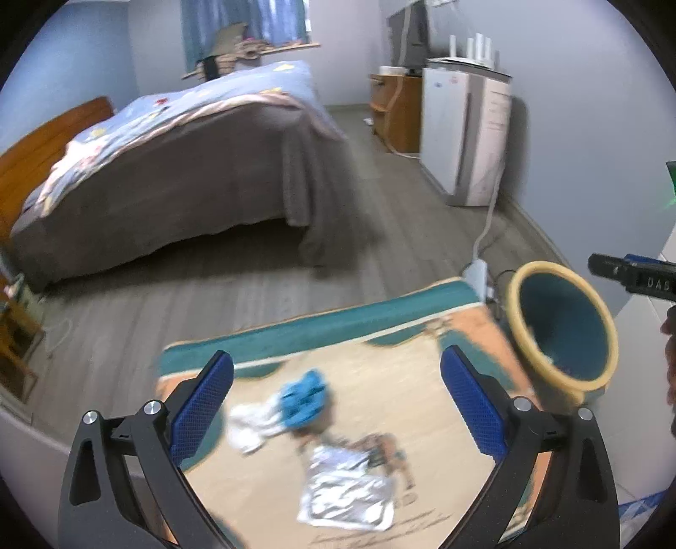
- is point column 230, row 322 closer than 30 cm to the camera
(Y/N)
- N.
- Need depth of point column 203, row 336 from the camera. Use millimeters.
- 628 mm.
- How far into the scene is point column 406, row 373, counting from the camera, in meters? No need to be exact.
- 0.31 m.
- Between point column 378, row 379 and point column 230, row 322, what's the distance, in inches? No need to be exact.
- 19 in.
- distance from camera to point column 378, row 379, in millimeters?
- 305 mm.
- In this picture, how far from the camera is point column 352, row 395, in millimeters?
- 294 mm.
